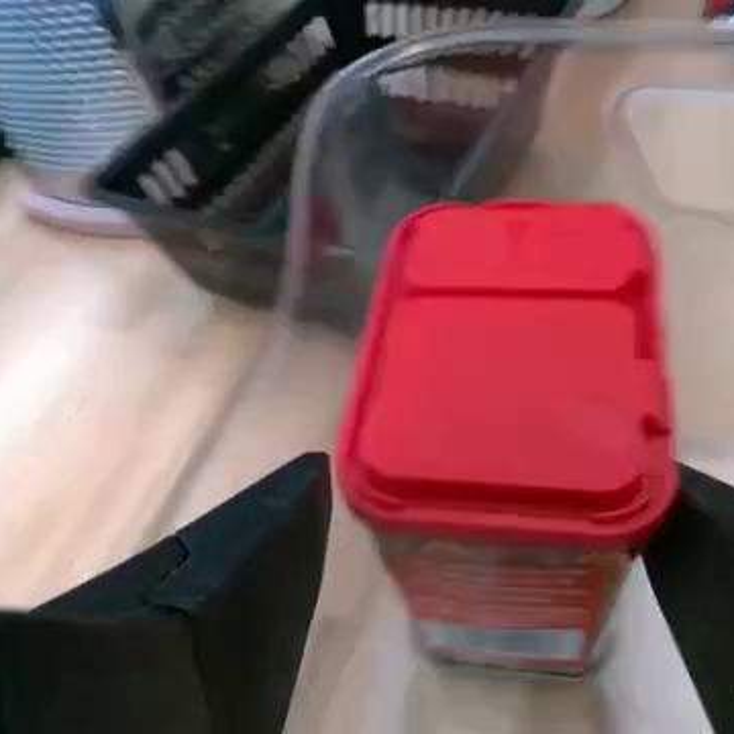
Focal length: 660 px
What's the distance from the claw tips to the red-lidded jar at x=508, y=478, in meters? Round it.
0.03

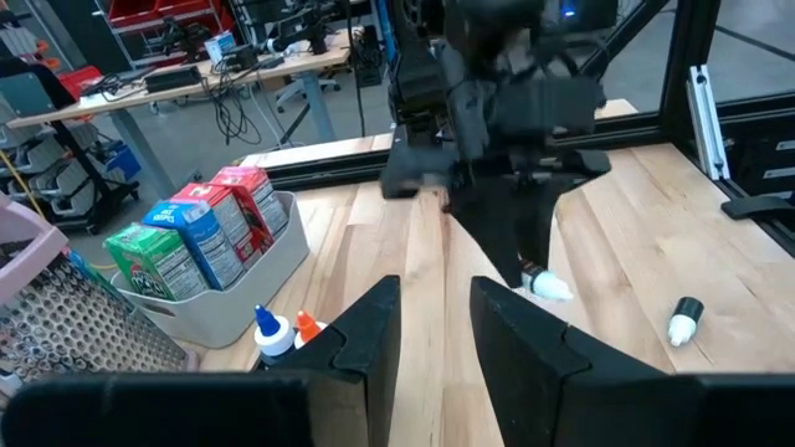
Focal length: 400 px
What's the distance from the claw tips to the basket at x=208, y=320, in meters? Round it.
0.37

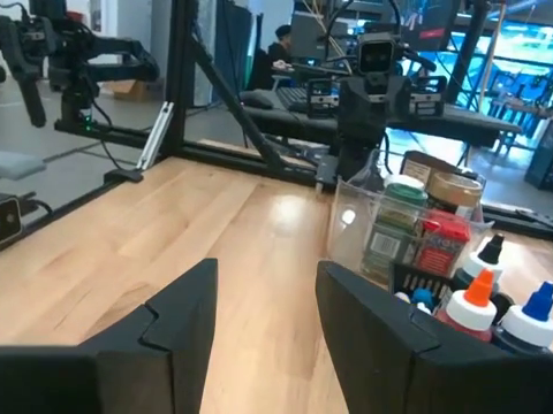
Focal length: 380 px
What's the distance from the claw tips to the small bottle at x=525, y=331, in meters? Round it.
0.23

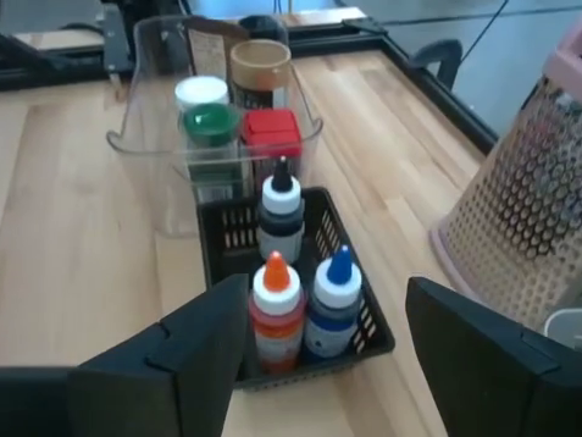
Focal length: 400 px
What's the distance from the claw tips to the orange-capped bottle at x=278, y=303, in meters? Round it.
0.12

